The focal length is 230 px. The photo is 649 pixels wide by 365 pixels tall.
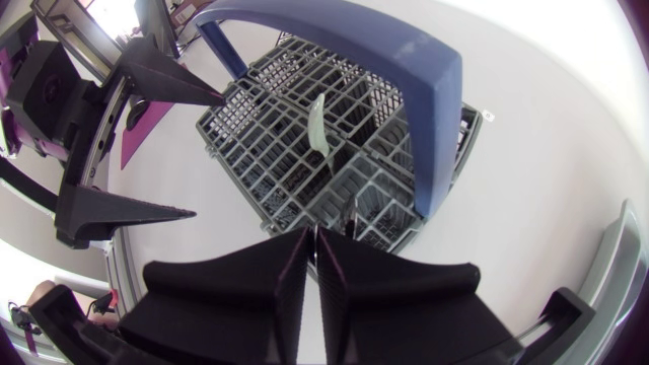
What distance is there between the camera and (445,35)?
320 millimetres

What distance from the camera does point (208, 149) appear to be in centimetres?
18.9

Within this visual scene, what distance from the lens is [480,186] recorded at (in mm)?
209

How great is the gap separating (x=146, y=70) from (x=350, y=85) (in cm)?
15.1

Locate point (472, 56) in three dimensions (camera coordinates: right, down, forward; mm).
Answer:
(261, -191, 284)

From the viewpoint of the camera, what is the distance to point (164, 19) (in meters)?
0.57

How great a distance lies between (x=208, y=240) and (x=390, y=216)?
0.27m

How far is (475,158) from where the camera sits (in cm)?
22.3

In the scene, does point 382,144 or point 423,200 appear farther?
point 382,144

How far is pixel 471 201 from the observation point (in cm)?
20.7

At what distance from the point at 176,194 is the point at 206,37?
0.978ft

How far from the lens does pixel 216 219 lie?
30.6 centimetres

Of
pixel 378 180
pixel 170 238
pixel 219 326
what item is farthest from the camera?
pixel 170 238

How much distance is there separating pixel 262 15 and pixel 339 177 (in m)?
0.10

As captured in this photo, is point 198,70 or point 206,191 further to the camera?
point 198,70

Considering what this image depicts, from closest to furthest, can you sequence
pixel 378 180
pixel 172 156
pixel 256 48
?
pixel 378 180, pixel 172 156, pixel 256 48

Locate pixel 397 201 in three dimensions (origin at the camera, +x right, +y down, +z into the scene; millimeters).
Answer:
(44, 16, 117)

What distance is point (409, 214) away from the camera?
114 millimetres

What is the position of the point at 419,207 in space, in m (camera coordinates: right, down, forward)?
(0.052, 0.018, 0.107)

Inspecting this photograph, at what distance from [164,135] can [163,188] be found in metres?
0.16

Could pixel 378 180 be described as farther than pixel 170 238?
No

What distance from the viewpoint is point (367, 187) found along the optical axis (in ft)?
0.41

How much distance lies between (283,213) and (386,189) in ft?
0.21
